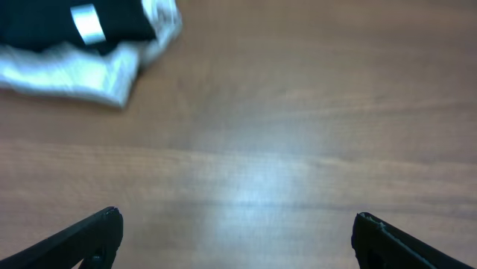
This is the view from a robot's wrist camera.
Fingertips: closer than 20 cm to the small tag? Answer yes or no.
no
